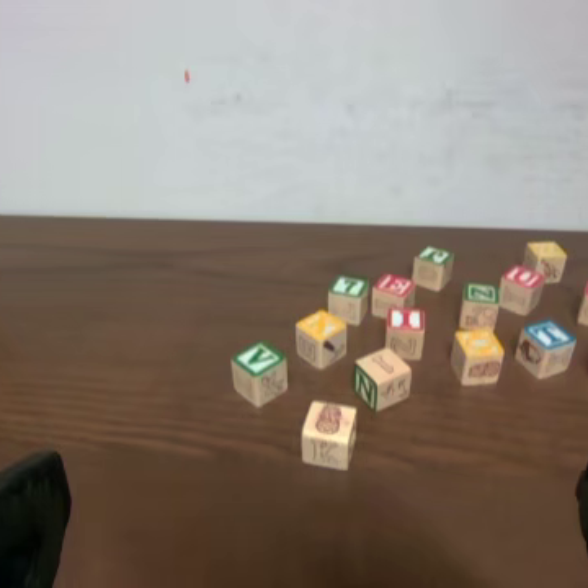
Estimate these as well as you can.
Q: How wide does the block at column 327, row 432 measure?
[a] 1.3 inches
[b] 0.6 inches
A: a
